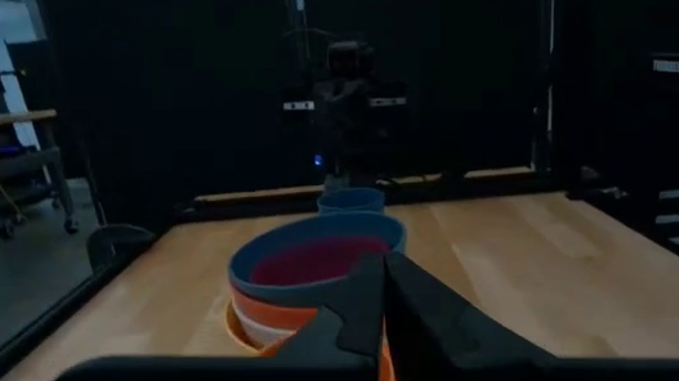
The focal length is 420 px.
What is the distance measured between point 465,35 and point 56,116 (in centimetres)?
337.1

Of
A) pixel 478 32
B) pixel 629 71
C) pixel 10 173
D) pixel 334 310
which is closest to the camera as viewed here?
pixel 334 310

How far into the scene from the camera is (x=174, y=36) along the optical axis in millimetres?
1189

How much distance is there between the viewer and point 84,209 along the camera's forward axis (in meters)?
3.69

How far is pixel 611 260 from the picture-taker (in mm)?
494

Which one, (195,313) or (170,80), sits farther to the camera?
(170,80)

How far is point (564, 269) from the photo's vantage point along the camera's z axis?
48.5 cm

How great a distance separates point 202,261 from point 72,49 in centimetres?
100.9

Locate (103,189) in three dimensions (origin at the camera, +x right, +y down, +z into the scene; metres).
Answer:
(-0.816, -0.002, 1.438)

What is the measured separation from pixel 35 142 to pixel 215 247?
3533 mm

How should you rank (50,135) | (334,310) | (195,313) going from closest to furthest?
1. (334,310)
2. (195,313)
3. (50,135)

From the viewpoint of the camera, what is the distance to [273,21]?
1.14 m

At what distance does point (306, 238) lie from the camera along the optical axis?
1.384 ft

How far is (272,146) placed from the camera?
49.07 inches

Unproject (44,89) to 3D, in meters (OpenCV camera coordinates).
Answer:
(-2.466, -0.844, 3.480)

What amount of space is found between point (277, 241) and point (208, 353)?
129 millimetres

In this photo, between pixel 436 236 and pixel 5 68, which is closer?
pixel 436 236

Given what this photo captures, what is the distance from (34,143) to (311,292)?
3.93m

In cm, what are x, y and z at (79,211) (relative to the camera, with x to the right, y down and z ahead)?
(-228.4, 18.8, 363.8)

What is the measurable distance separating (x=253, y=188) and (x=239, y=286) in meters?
1.01

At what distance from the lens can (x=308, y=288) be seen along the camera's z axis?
0.931ft

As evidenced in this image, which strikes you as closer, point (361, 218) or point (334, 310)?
point (334, 310)

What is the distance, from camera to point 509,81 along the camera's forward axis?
3.531ft
